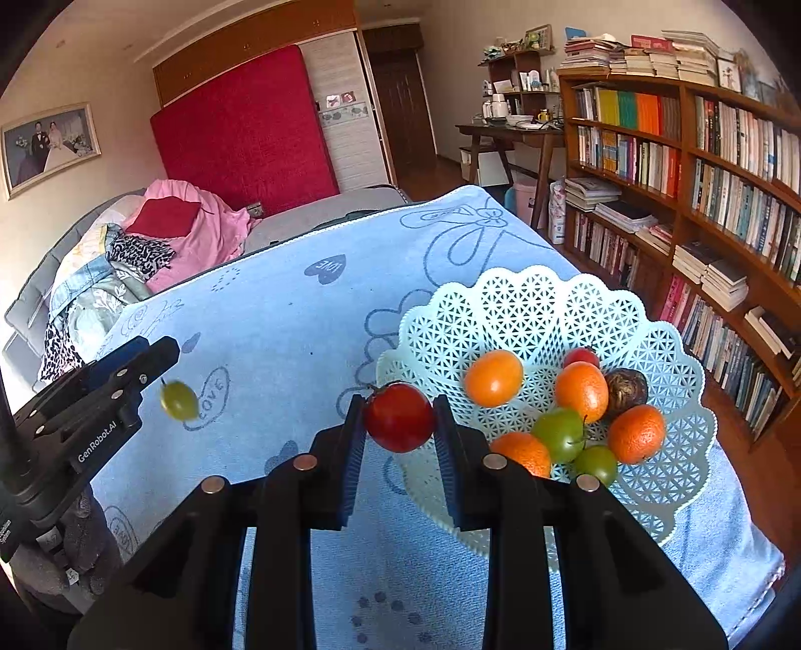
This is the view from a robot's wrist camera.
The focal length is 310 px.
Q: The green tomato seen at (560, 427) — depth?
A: It's 14.8 cm away.
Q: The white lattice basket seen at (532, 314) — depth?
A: It's 23.2 cm away.
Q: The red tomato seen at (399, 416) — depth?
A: It's 11.0 cm away.
